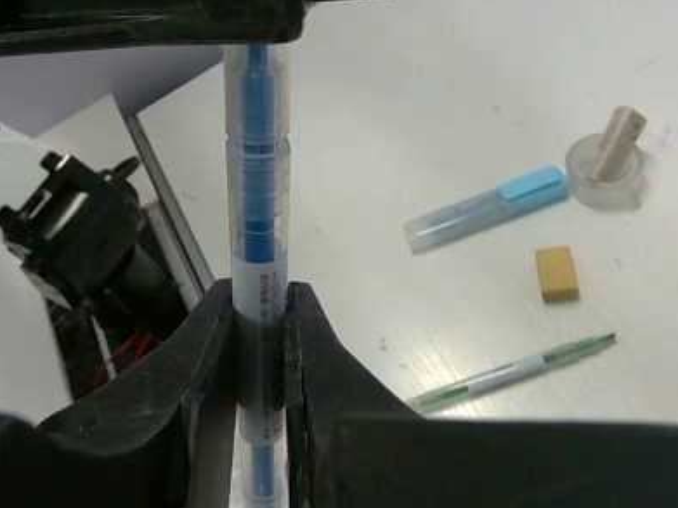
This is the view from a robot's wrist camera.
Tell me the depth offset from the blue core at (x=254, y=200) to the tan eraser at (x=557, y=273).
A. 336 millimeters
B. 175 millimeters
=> A
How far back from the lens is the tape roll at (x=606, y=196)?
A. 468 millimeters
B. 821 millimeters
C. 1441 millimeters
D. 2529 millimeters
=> A
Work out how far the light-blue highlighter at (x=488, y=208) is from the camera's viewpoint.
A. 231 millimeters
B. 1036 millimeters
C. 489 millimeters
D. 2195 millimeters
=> C
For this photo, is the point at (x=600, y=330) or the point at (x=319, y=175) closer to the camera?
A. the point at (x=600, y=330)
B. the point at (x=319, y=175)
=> A
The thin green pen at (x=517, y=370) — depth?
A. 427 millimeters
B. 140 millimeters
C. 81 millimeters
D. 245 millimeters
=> A
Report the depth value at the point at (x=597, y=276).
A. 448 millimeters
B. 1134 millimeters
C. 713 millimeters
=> A
